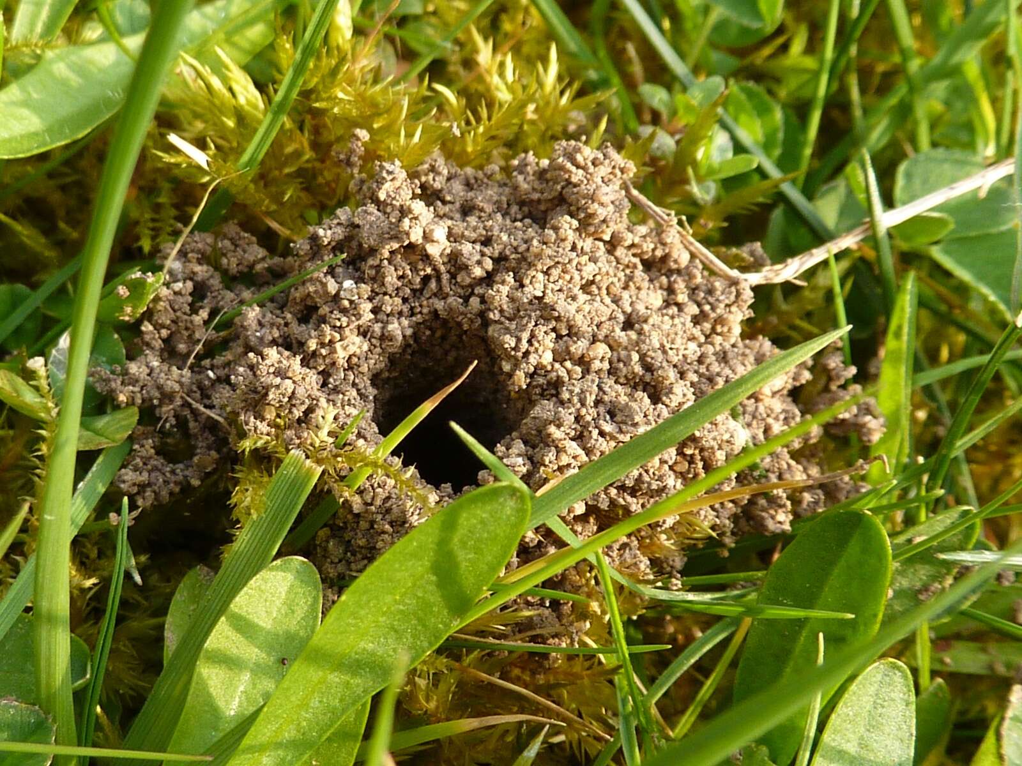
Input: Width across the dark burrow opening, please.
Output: 1.2 centimeters.
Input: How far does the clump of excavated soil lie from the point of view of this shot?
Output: 10.4 centimeters.
